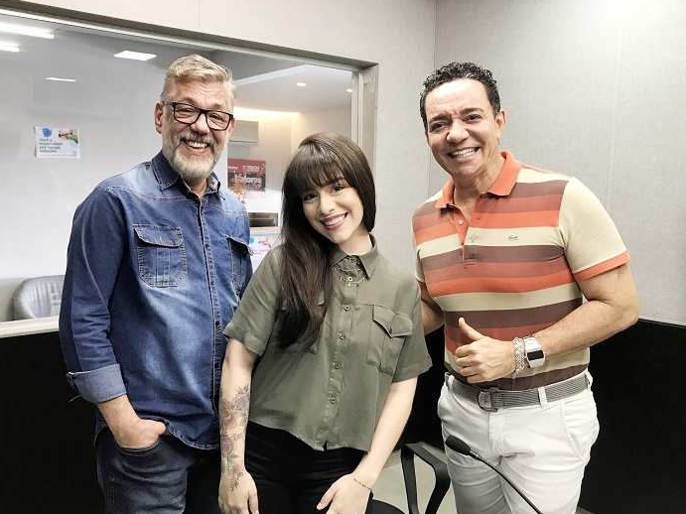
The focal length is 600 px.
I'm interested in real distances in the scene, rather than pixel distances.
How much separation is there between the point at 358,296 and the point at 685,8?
228 cm

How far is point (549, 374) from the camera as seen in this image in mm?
1730

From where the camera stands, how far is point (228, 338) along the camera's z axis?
1.60m

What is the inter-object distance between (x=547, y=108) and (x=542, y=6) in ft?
1.79

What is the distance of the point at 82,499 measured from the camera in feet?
8.49

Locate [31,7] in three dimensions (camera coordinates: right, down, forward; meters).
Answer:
(-1.22, -0.98, 2.35)

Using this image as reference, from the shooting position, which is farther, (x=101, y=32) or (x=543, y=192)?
(x=101, y=32)

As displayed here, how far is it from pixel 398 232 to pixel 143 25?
6.19 feet

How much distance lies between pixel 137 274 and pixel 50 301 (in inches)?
54.1

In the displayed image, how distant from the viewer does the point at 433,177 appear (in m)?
3.88

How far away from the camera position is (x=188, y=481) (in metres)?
1.67

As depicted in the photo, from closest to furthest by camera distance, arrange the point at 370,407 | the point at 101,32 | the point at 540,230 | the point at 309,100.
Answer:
the point at 370,407 < the point at 540,230 < the point at 101,32 < the point at 309,100

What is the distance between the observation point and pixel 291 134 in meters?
3.29

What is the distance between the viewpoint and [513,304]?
5.74 ft

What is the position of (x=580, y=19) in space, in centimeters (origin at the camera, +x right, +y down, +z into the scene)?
(122, -122, 315)

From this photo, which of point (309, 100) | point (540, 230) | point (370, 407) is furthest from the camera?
point (309, 100)

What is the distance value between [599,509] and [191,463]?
94.4 inches

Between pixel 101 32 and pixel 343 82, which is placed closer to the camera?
pixel 101 32

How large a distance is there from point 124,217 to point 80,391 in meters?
0.45

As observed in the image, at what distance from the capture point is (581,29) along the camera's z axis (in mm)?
3142

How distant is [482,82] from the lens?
1.82 m

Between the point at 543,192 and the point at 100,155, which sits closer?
the point at 543,192

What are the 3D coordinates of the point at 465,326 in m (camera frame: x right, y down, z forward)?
(0.34, 0.19, 1.66)
